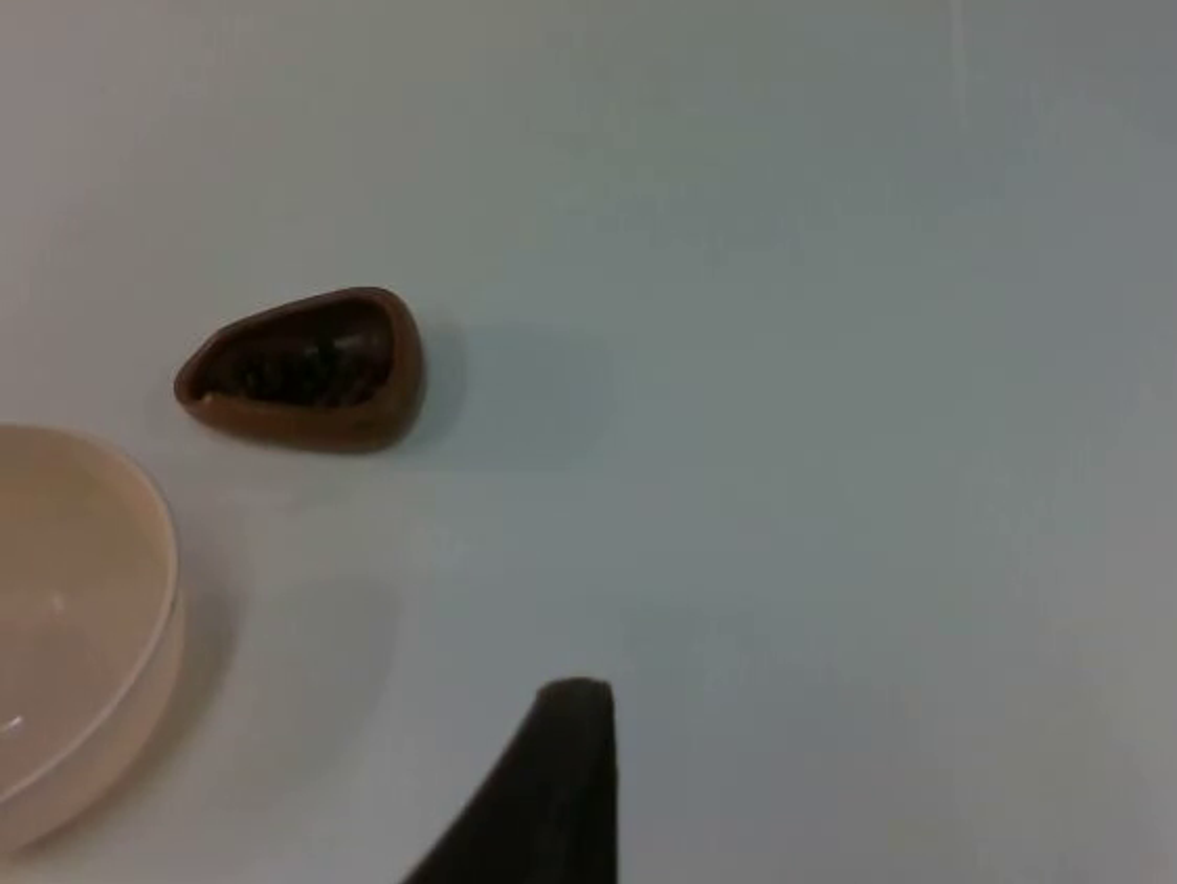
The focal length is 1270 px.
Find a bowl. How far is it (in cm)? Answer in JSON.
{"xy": [63, 614], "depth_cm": 45.3}
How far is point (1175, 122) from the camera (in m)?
0.609
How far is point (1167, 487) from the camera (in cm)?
47.1
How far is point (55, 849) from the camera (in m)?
0.400
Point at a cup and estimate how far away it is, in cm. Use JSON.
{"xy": [304, 369], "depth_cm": 50.5}
